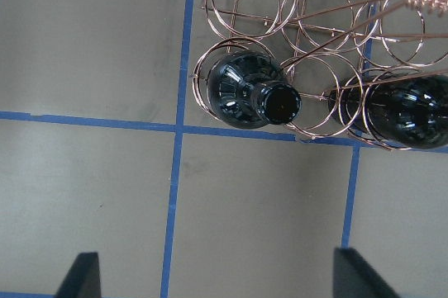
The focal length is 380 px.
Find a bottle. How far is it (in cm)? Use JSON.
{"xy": [258, 105], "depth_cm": 24.5}
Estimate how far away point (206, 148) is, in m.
0.50
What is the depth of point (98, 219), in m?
0.50
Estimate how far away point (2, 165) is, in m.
0.49
